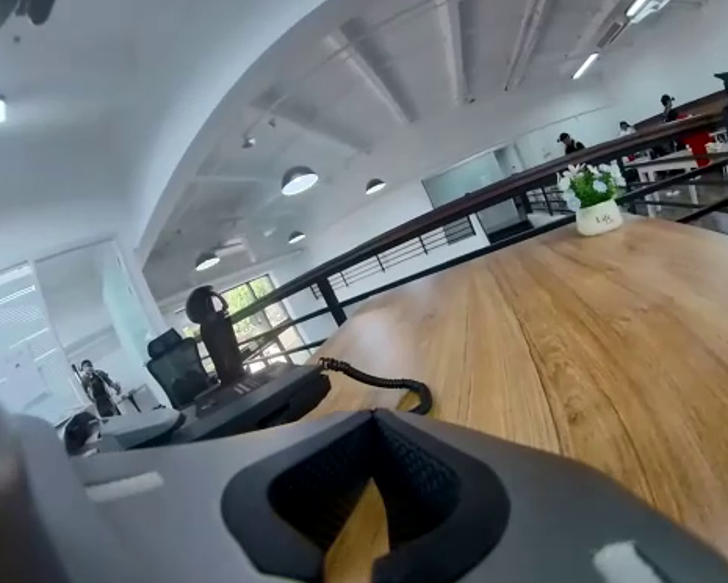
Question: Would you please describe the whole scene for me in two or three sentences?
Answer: The tilted view shows a bright indoor space with white walls, a beamed ceiling and hanging lamps. In the foreground is part of a grey and black gripper over a brown table, with a small potted flower arrangement at its far edge and a black coiled cord on the left. Beyond a dark railing, several people can be seen in the background.

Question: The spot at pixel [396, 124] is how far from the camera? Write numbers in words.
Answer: four thousand nine hundred seventeen millimetres

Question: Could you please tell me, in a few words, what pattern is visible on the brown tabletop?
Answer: Wood grain

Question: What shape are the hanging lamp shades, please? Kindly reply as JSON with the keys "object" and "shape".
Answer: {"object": "hanging lamp shades", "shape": "dome"}

